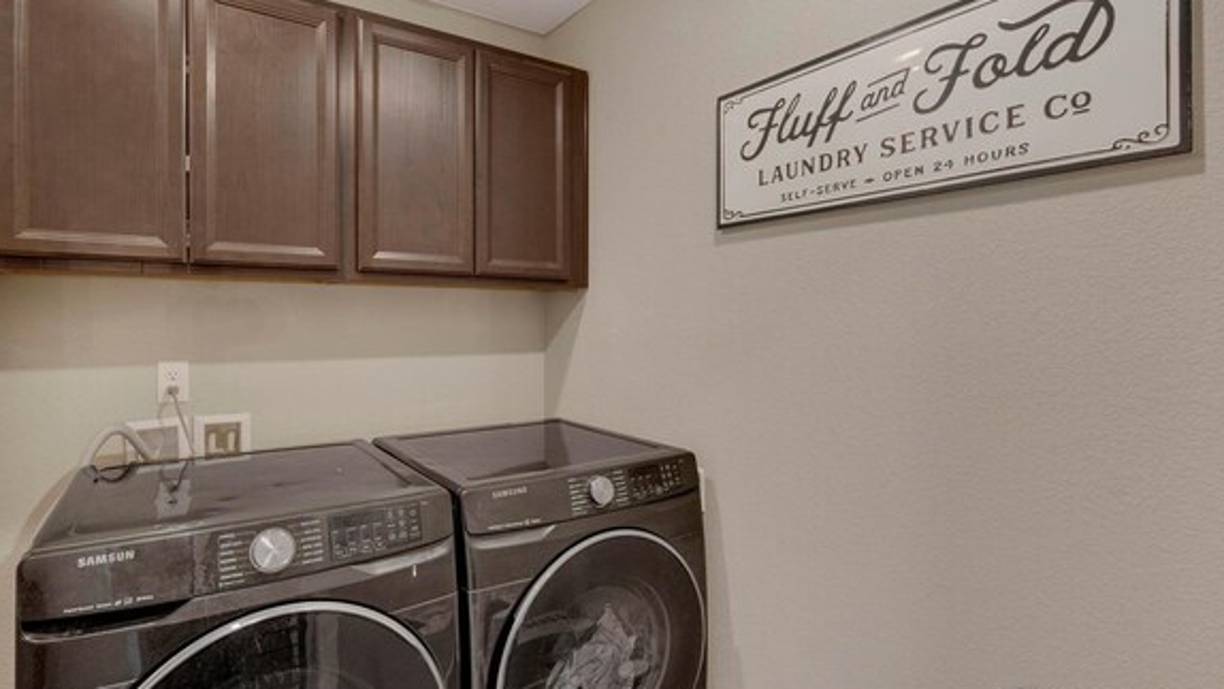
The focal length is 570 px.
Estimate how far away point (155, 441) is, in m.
1.562
